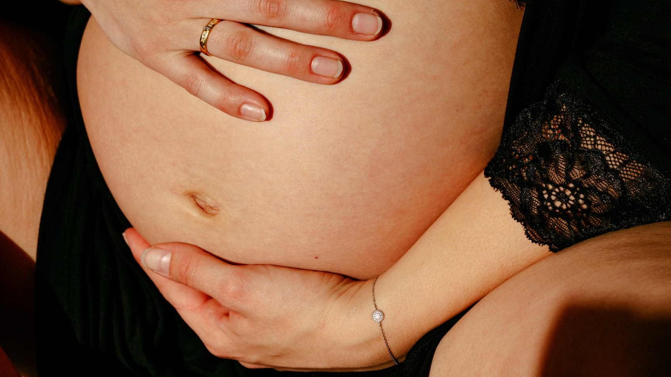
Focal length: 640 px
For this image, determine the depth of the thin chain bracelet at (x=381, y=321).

0.365 metres

